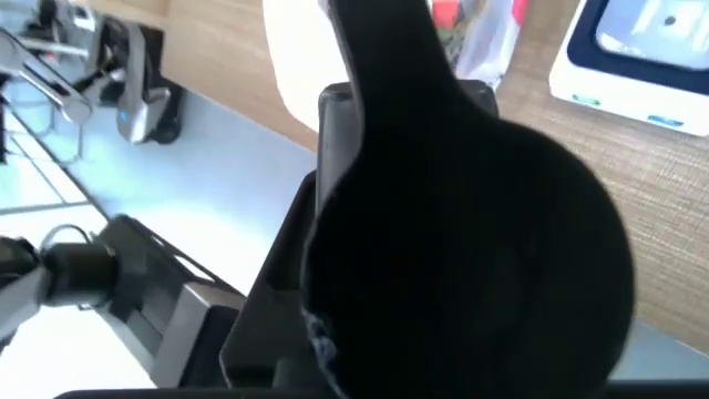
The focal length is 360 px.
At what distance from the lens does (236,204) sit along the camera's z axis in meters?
1.61

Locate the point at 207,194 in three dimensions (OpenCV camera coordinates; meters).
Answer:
(-0.685, -0.011, 1.713)

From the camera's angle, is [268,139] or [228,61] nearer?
[228,61]

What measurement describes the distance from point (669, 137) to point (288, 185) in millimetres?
1286

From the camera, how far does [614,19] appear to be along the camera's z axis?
198mm

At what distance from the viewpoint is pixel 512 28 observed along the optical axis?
0.788ft

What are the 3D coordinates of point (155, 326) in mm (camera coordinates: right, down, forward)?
(-242, 160, 441)

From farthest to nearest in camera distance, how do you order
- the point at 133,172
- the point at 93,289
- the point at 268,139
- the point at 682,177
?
the point at 133,172 → the point at 268,139 → the point at 93,289 → the point at 682,177

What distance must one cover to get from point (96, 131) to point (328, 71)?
2.61 meters

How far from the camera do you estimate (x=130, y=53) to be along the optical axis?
156.2 cm

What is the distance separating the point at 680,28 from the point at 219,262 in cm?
174.9

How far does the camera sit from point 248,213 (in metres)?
1.57

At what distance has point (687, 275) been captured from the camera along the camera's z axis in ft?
0.78

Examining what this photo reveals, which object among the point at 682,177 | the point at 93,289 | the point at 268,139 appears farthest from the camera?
the point at 268,139

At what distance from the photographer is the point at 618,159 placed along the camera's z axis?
0.25 m

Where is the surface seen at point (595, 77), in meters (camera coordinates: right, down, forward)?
(0.142, -0.070, 0.208)

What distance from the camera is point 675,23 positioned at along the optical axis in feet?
0.60

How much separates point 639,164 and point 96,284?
587 mm

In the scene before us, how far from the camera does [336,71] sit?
0.28 metres

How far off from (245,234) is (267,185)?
0.849ft

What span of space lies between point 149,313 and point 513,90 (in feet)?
1.57

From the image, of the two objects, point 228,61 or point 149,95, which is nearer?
point 228,61
